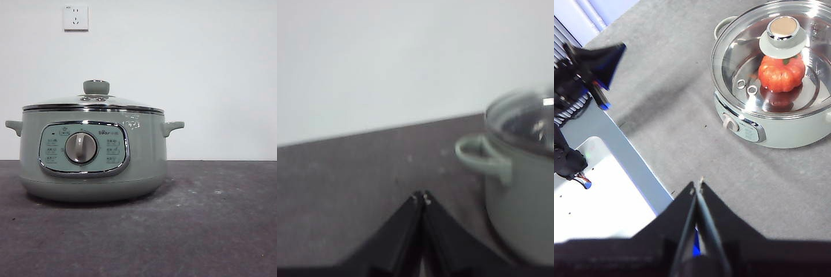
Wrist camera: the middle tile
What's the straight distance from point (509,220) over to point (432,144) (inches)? It comes to 14.4 in.
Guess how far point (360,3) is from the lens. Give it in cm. It's roughly 70.9 cm from the lens.
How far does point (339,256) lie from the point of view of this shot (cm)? Roughly 40.0 cm.
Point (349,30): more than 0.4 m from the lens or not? yes
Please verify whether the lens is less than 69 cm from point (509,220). yes
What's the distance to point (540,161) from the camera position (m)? About 0.269 m from the camera.
